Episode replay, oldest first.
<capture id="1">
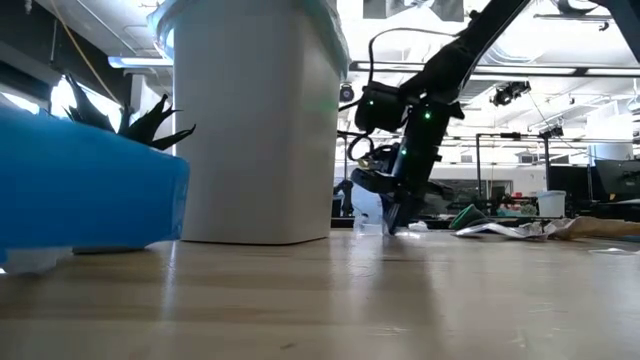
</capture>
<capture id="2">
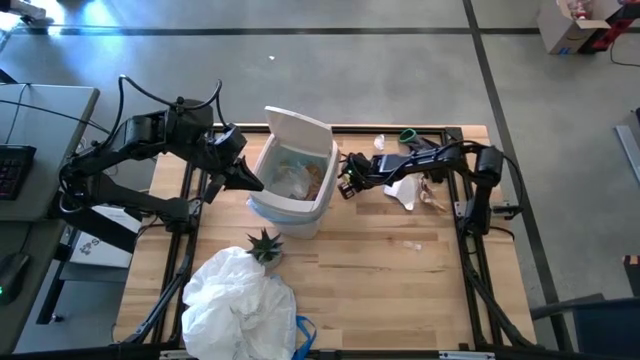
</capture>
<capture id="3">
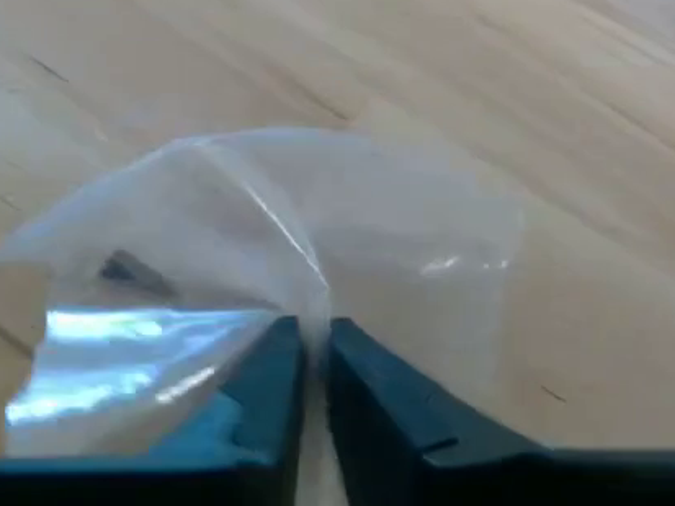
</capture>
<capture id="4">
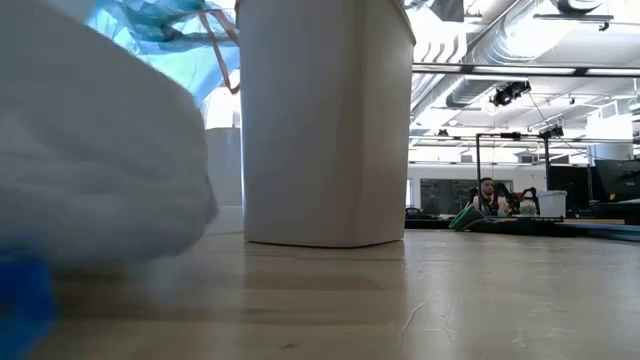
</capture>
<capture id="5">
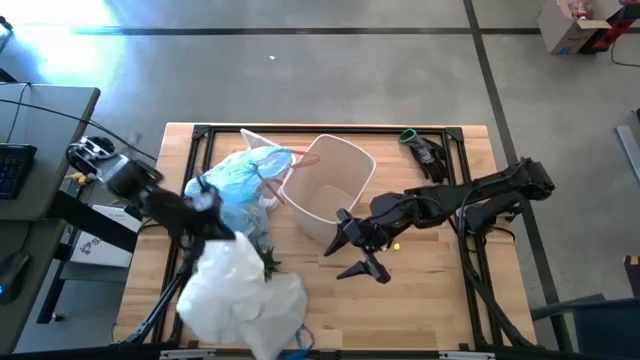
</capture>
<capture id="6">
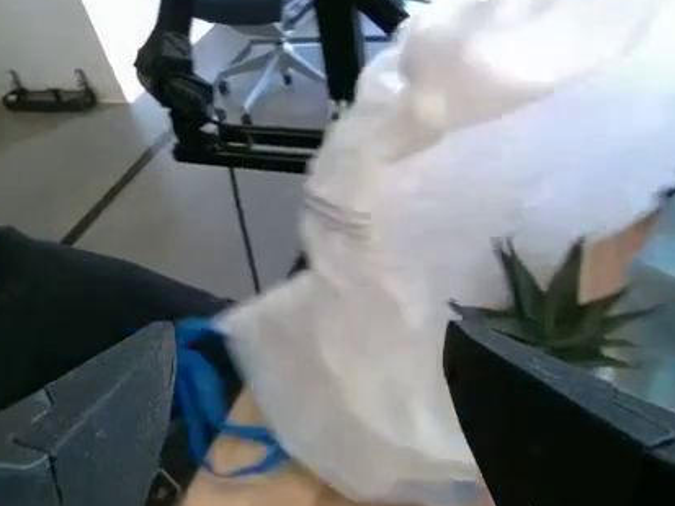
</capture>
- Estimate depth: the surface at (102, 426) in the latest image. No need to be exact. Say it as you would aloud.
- Sixty-four millimetres
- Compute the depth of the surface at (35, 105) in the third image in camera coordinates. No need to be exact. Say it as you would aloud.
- Seventy-four millimetres
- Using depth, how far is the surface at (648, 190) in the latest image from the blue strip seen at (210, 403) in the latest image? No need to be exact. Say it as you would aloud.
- Three hundred forty-eight millimetres
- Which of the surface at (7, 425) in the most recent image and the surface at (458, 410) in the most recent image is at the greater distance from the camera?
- The surface at (458, 410) in the most recent image
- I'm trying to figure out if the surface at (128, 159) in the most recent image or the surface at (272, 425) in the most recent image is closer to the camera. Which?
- The surface at (272, 425) in the most recent image
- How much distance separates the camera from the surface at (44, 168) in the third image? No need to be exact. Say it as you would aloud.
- Seventy-five millimetres
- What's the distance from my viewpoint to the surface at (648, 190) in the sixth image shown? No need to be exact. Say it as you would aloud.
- Three hundred one millimetres
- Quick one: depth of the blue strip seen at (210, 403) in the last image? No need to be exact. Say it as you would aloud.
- Four hundred forty-four millimetres
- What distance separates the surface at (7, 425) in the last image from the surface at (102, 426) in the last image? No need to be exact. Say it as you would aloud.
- Eleven millimetres
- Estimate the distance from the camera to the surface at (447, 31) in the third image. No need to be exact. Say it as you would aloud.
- Eighty-four millimetres
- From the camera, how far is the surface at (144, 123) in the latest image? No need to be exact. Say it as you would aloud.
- Two thousand four hundred eighty-eight millimetres
